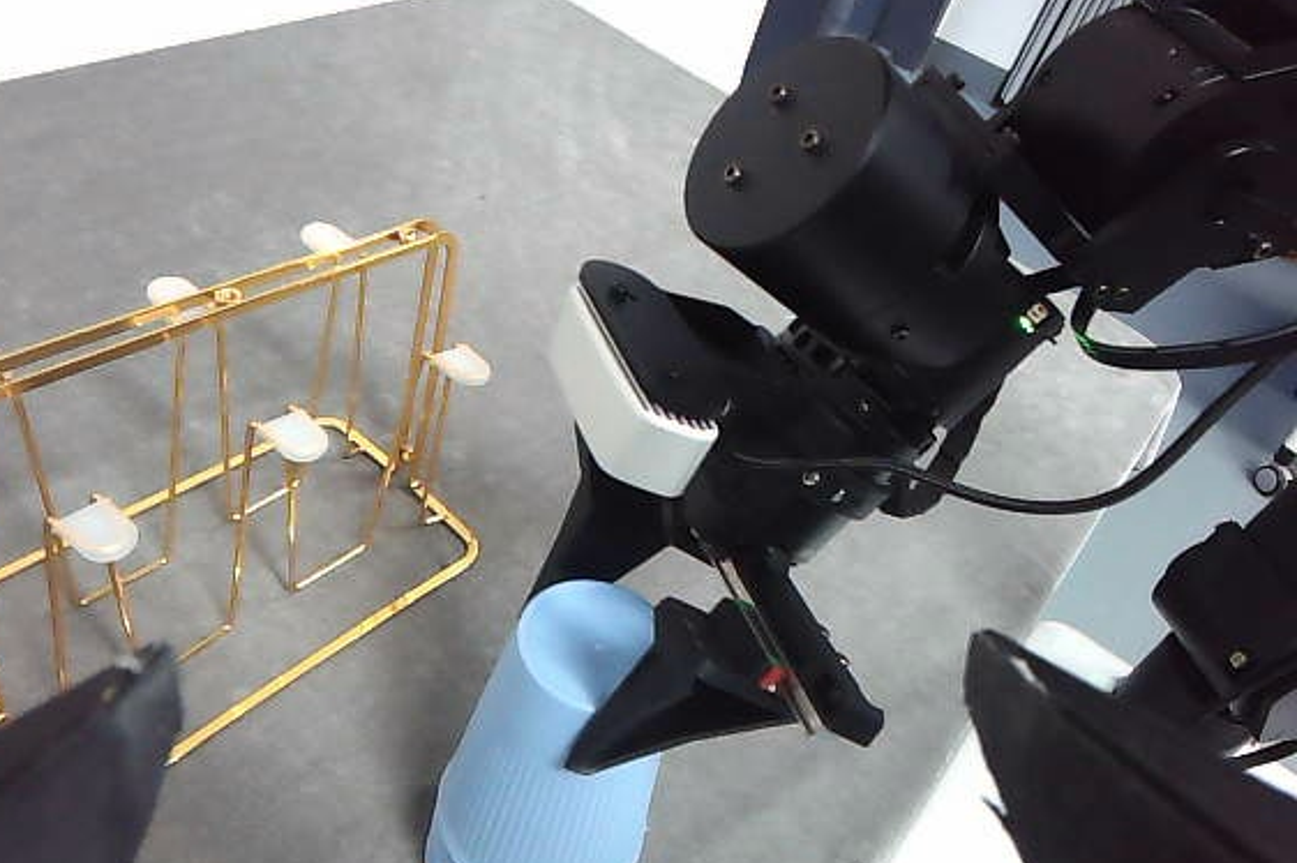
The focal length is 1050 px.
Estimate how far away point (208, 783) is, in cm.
44.5
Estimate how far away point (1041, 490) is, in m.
0.731
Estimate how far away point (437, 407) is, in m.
0.641
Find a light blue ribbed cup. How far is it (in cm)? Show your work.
Pixel: (536, 841)
Edges: (457, 749), (649, 792)
Size in pixels = sqrt((649 - 457)**2 + (792 - 749)**2) = 197 px
Physical size ~ 7.4 cm
Distance from the camera = focal length * physical size / size in pixels = 1050 * 7.4 / 197 = 39.4 cm
